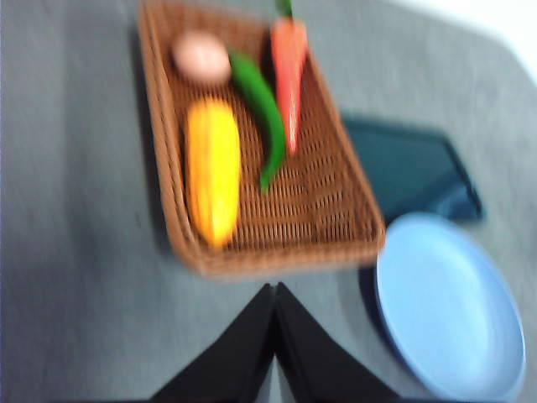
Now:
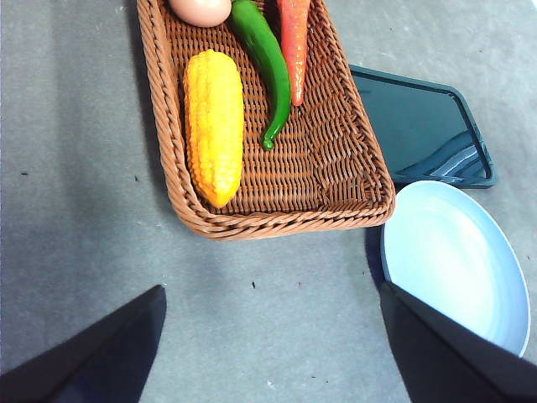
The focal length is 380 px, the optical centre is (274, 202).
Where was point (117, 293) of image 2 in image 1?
[117, 331]
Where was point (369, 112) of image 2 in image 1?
[360, 156]
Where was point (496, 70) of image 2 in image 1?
[482, 116]
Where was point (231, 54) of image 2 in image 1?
[229, 108]
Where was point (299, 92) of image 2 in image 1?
[293, 140]
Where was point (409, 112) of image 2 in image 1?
[398, 156]
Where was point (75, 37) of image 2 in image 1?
[87, 94]
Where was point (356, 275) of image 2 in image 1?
[350, 314]
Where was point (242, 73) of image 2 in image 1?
[240, 124]
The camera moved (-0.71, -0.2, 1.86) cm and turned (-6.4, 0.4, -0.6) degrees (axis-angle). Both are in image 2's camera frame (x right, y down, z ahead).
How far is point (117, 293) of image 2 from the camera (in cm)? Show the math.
Same point in image 1: (117, 331)
Lens distortion: small
With the camera's turn undone = (117, 331) rotated by (6.4, -0.4, 0.6) degrees = (118, 284)
Parallax in y = 284 - 293 = -9 px, too small to triangulate
Estimated depth: about 25.8 cm
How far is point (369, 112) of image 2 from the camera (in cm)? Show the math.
Same point in image 1: (360, 156)
Lens distortion: small
With the camera's turn undone = (360, 156) rotated by (6.4, -0.4, 0.6) degrees = (360, 113)
Parallax in x = 360 - 369 = -9 px, too small to triangulate
Estimated depth: about 46.0 cm
